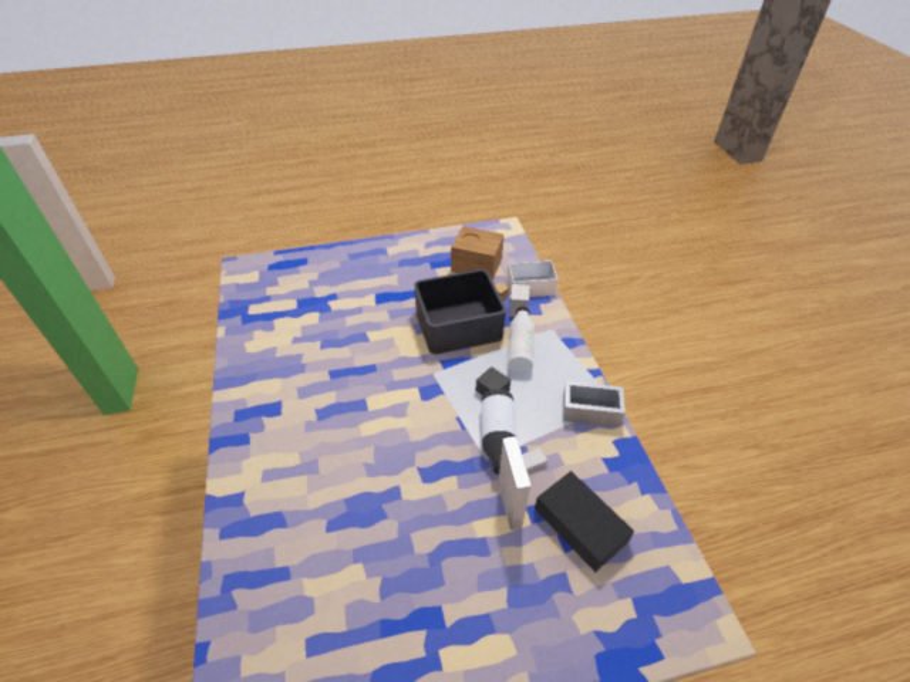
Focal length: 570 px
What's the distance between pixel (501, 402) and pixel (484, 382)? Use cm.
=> 8
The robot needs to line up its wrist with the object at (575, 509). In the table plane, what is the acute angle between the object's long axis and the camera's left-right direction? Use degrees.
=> 52
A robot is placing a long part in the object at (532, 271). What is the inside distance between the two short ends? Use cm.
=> 10
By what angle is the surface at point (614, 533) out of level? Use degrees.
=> 1
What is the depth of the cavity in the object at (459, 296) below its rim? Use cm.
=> 8
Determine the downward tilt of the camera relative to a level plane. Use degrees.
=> 46
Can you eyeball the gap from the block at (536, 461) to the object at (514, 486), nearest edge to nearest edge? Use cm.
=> 4
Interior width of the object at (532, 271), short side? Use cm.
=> 7
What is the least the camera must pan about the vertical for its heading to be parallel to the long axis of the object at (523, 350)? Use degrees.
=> 6
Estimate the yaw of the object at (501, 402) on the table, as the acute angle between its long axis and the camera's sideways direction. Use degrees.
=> 90
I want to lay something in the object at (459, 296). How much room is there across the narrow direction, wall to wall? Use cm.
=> 14
